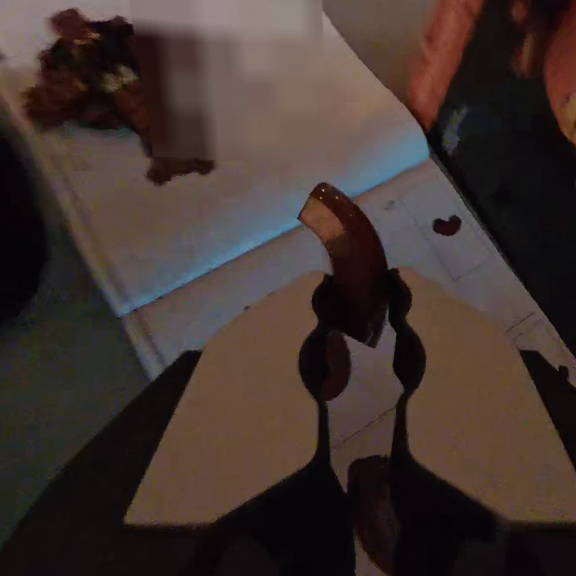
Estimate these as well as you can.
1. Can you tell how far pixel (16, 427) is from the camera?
around 208 mm
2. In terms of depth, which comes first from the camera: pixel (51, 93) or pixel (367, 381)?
pixel (367, 381)
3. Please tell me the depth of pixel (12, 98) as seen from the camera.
around 261 mm
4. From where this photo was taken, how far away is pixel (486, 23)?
around 172 mm
